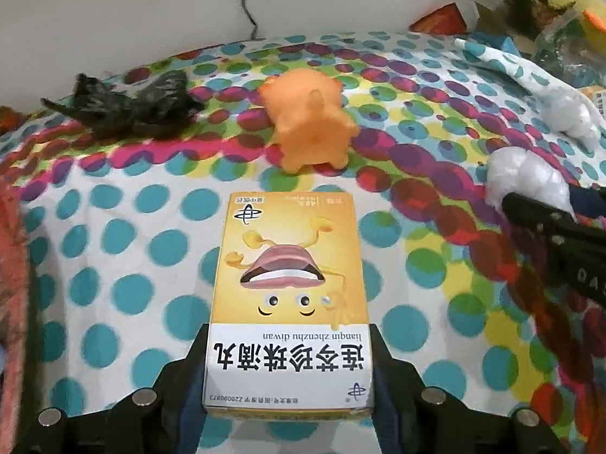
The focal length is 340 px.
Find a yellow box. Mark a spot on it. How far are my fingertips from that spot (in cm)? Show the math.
Where the fingertips would meet: pixel (288, 334), depth ≈ 13.1 cm
Yellow box: pixel (288, 308), depth ≈ 11.0 cm
Forward = object depth - fingertip depth = 11.0 - 13.1 = -2.1 cm
Right of the fingertips ≈ 0.0 cm
Down from the fingertips ≈ -1.5 cm
Straight-line distance = sqrt(forward^2 + right^2 + down^2) = sqrt((-2.1)^2 + 0.0^2 + (-1.5)^2) = 2.6 cm
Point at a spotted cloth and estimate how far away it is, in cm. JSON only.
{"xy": [117, 227], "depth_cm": 18.5}
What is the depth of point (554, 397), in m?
0.124
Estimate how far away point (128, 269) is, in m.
0.169
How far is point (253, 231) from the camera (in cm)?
12.4
